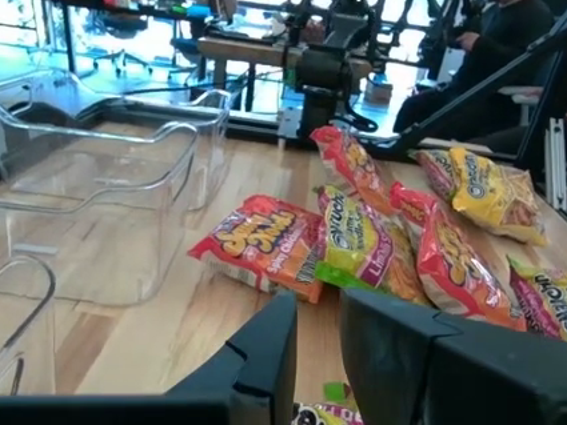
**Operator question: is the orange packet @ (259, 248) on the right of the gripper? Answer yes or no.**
No.

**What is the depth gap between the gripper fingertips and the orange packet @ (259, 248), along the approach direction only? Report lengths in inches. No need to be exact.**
10

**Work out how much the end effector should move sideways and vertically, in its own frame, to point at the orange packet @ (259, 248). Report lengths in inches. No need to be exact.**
1 to the left; 3 down

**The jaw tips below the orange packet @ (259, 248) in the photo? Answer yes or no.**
Yes.

